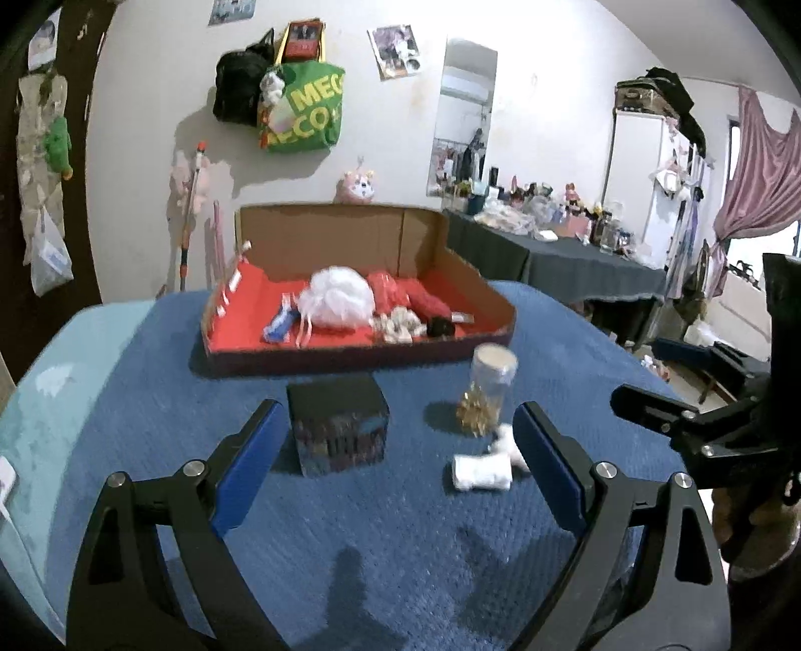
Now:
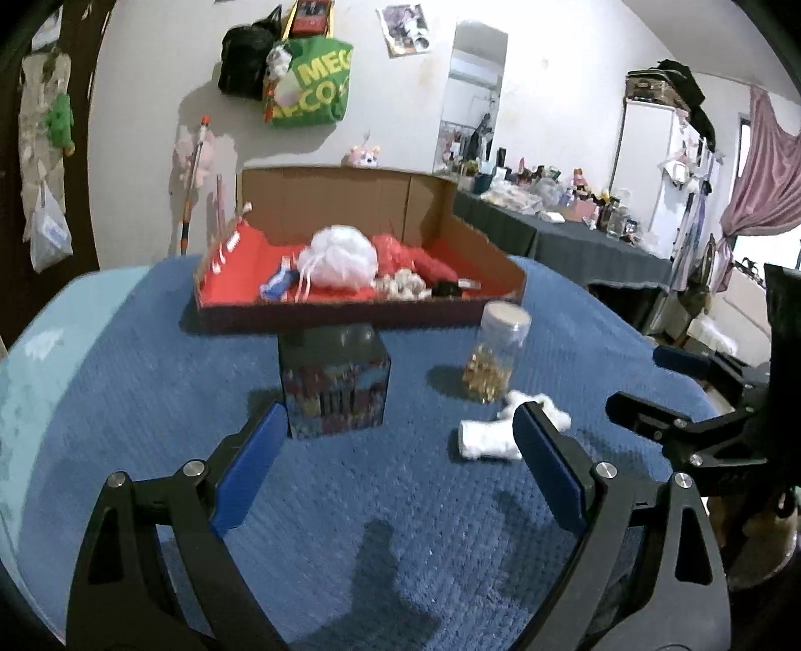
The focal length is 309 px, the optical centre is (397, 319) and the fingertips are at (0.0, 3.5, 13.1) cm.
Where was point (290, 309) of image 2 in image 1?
[293, 354]
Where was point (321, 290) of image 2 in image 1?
[322, 330]
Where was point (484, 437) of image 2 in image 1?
[475, 471]
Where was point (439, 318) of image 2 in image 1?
[434, 357]
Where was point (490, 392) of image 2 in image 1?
[482, 427]
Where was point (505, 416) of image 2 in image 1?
[495, 450]
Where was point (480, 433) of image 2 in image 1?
[472, 467]
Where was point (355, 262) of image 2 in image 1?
[353, 304]
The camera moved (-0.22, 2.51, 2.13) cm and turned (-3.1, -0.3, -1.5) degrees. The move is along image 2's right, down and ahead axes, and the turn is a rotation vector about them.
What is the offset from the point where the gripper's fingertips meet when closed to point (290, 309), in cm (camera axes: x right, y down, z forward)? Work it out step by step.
Same point in image 1: (293, 354)
Lens distortion: too large to triangulate
Estimated depth ~ 27.3 cm
Right of the camera ~ -9.9 cm
Down from the camera ~ -0.9 cm
Offset = (right, down, depth) - fingertips = (-9.9, -0.9, 27.3) - (0.0, 3.5, 13.1) = (-9.9, -4.4, 14.2) cm
Is that point where the fingertips would close? no
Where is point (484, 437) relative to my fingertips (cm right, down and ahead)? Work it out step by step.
Same point in image 1: (475, 471)
Lens distortion: too large to triangulate
Estimated depth ~ 20.1 cm
Right of the camera ~ 6.1 cm
Down from the camera ~ 8.3 cm
Offset = (right, down, depth) - fingertips = (6.1, 8.3, 20.1) - (0.0, 3.5, 13.1) = (6.1, 4.8, 7.0) cm
Is that point where the fingertips would close? no
